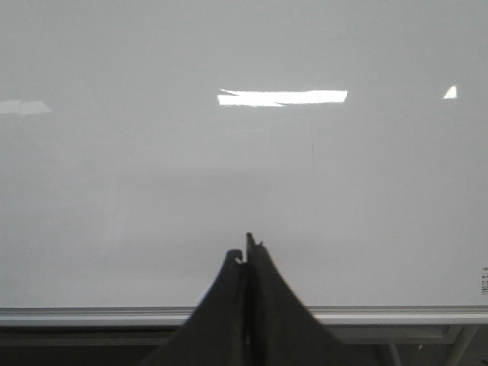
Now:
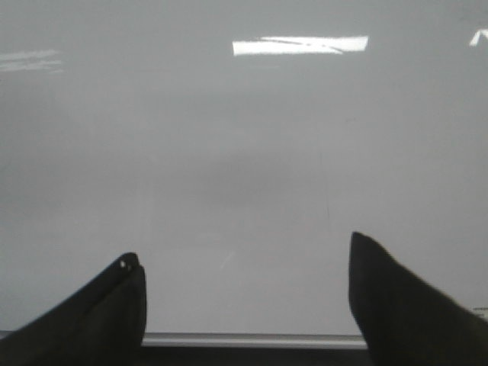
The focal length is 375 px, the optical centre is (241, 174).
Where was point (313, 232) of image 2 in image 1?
[295, 174]
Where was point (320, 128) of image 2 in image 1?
[301, 50]
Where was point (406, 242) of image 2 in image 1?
[401, 183]
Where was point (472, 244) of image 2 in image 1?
[474, 185]
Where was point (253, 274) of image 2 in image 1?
[228, 226]
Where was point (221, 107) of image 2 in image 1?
[192, 25]
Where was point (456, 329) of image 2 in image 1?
on the gripper
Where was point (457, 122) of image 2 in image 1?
[447, 43]
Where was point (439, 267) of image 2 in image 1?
[440, 214]
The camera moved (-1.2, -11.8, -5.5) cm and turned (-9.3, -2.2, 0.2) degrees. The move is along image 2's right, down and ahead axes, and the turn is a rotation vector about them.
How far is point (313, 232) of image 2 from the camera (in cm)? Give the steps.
Same point in image 1: (295, 174)
Lens distortion: small
Corrected for the turn = (295, 174) rotated by (9.3, 2.2, -0.2) degrees = (311, 112)
Parallax in y = 112 - 232 = -120 px
Pixels from centre = 112 - 174 = -62 px
Depth = (focal length * move down - pixels from centre * move ahead) / parallax = (375 * (-11.8) - (-62) * (-5.5)) / (-120) = (-4425 - 341) / (-120) = -4766 / (-120) = 39.7 cm
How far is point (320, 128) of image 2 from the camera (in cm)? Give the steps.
Same point in image 1: (301, 50)
Lens distortion: small
Corrected for the turn = (301, 50) rotated by (9.3, 2.2, -0.2) degrees = (320, -24)
Parallax in y = -24 - 128 = -152 px
Pixels from centre = -24 - 174 = -198 px
Depth = (focal length * move down - pixels from centre * move ahead) / parallax = (375 * (-11.8) - (-198) * (-5.5)) / (-152) = (-4425 - 1089) / (-152) = -5514 / (-152) = 36.3 cm
